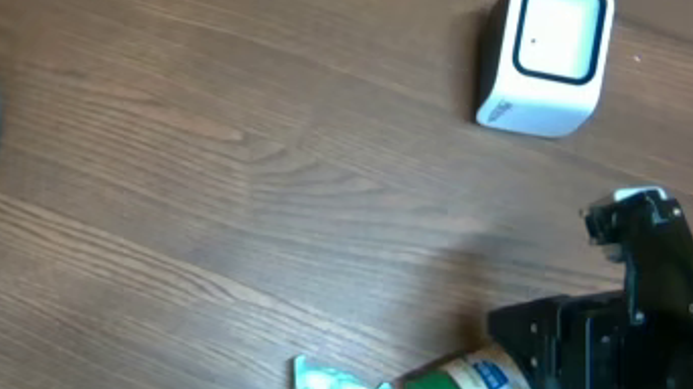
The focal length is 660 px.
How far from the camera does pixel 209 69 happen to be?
22.48 inches

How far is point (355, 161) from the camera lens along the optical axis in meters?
0.579

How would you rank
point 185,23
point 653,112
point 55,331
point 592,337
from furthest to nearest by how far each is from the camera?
point 653,112
point 185,23
point 55,331
point 592,337

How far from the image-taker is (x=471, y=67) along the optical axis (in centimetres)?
63.4

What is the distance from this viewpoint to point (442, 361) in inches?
21.59

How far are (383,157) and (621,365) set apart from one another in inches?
10.11

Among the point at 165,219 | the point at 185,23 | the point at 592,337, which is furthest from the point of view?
the point at 185,23

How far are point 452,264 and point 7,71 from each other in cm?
41.4

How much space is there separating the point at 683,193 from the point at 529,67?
0.202m

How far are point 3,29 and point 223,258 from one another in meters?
0.280

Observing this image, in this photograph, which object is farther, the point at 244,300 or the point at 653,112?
the point at 653,112

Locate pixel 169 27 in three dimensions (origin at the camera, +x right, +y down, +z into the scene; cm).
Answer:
(-16.0, -15.1, 57.3)

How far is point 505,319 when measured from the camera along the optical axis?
46.7cm

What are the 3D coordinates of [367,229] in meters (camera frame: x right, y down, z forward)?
(0.016, 0.029, 0.565)

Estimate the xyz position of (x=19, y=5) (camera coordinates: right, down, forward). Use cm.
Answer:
(-29.1, -16.8, 54.5)

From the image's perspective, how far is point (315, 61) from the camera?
59.7 cm

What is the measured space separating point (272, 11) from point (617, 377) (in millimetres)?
405

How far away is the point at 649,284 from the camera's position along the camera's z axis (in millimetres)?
401

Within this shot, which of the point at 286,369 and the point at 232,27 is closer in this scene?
the point at 286,369

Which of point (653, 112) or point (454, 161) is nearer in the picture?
point (454, 161)

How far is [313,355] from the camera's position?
0.525 metres

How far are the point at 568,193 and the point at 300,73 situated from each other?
10.31 inches

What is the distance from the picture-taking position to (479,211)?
593mm
